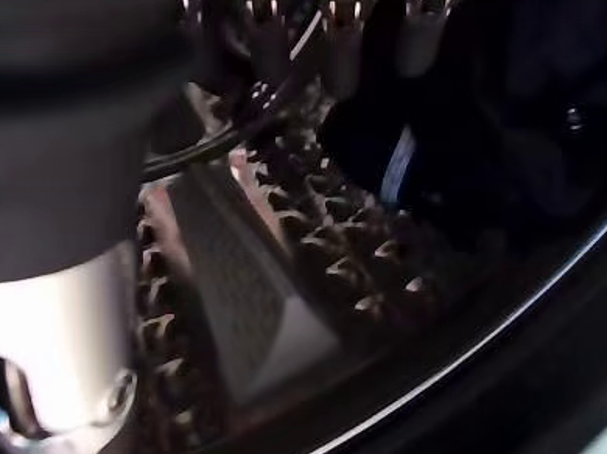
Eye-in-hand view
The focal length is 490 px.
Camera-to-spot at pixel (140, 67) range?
~0.053 m

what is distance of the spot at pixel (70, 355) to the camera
~0.071 m

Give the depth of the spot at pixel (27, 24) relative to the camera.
~0.044 m

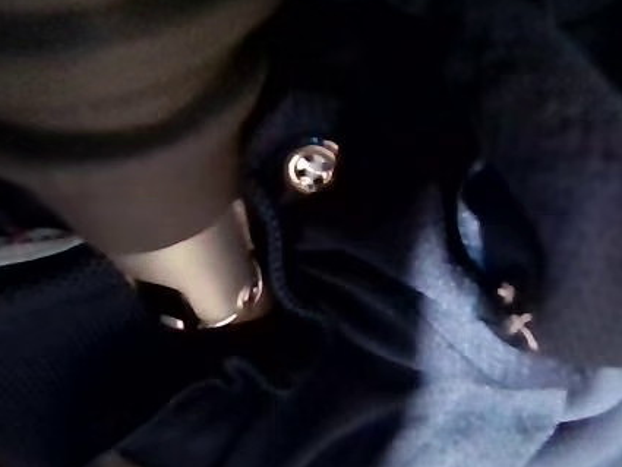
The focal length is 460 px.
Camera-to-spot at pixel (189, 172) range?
~0.072 m

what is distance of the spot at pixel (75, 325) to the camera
~0.091 m

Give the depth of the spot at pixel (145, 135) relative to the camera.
~0.065 m

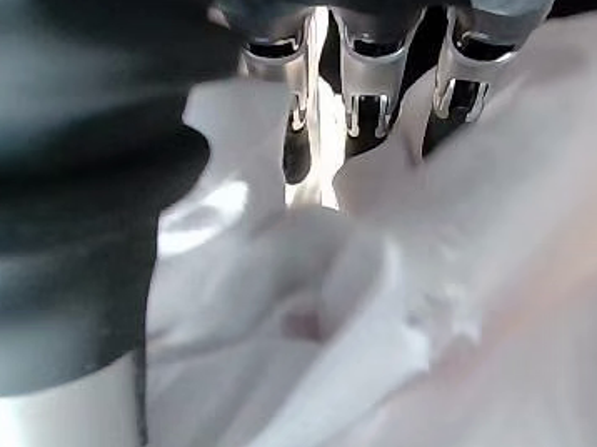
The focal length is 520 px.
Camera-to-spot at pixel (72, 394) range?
~0.064 m

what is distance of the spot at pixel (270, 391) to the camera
~0.092 m

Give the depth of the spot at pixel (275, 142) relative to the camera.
~0.121 m

